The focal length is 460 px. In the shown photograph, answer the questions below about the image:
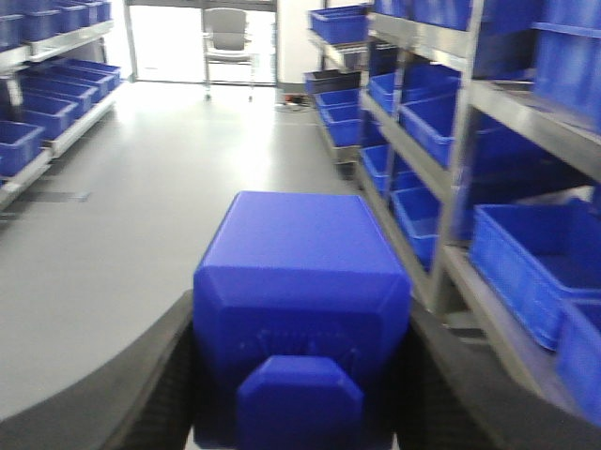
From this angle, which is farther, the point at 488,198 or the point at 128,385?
the point at 488,198

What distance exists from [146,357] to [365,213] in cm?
9.0

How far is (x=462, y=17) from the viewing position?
136.2cm

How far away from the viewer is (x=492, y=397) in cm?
7.4

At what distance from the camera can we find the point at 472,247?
1.355 metres

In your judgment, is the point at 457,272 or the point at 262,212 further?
the point at 457,272

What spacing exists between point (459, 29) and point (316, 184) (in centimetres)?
159.0

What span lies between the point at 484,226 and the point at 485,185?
0.205 meters

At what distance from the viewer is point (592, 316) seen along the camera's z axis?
937 mm

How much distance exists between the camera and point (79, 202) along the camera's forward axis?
2529 millimetres

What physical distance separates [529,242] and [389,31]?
1.172 meters

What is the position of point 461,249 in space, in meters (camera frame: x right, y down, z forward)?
(0.495, 0.120, 1.423)

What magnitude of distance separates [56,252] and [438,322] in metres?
2.235

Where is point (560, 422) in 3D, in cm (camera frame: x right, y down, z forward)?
(3.7, 3.0, 6.6)

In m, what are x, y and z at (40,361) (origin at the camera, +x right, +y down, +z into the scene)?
(-0.809, 0.474, 1.471)

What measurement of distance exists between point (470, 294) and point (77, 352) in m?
1.221

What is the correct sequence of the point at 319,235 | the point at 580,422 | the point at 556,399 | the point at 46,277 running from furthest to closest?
the point at 46,277 > the point at 556,399 > the point at 319,235 > the point at 580,422

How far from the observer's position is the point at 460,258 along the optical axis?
1379 mm

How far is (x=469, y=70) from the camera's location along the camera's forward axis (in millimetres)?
1288

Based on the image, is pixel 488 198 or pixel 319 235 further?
pixel 488 198

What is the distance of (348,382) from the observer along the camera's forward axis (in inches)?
3.59

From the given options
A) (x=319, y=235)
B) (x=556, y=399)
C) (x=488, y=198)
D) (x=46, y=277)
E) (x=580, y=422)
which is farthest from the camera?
(x=46, y=277)

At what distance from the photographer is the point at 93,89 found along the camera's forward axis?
341.7 centimetres
